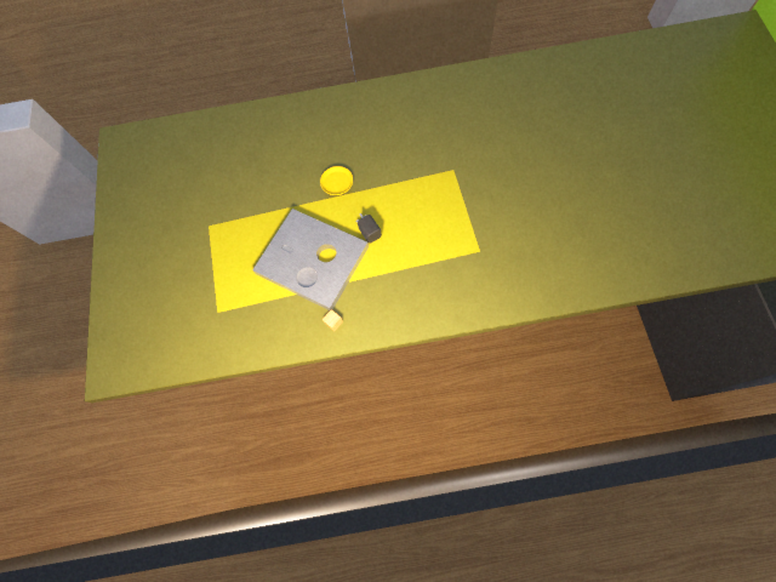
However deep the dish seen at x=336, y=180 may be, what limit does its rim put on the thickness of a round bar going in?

7.8 centimeters

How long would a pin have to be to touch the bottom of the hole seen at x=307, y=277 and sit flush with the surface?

1.3 centimeters

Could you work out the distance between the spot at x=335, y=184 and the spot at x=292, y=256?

21.8 centimeters

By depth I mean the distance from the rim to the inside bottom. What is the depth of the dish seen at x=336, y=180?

0.9 centimeters

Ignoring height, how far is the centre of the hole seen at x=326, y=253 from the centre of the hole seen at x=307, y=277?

7.1 centimeters

